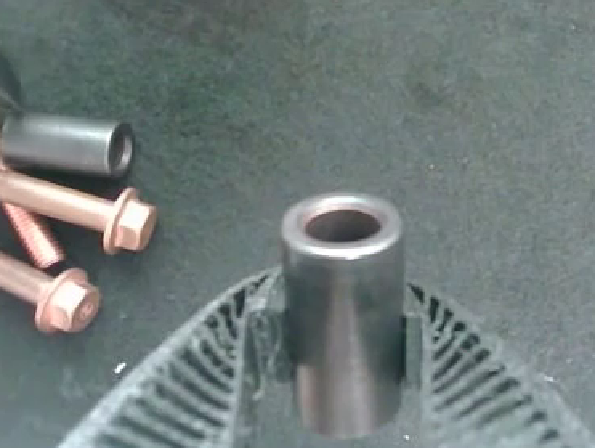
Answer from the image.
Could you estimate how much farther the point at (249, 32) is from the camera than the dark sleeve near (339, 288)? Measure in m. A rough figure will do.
0.12
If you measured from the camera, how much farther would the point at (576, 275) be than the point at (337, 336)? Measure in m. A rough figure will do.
0.09
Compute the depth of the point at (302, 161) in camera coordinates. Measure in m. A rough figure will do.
0.23
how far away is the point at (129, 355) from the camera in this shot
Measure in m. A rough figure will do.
0.23
